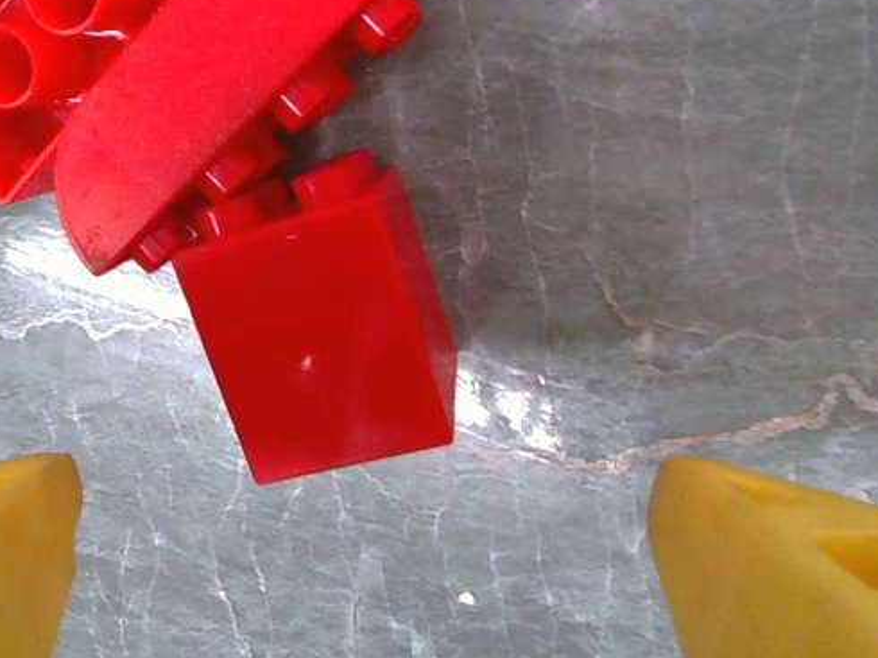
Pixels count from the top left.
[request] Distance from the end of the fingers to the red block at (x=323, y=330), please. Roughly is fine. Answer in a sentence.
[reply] The gap between the jaw tips and the red block at (x=323, y=330) is about 1 in.
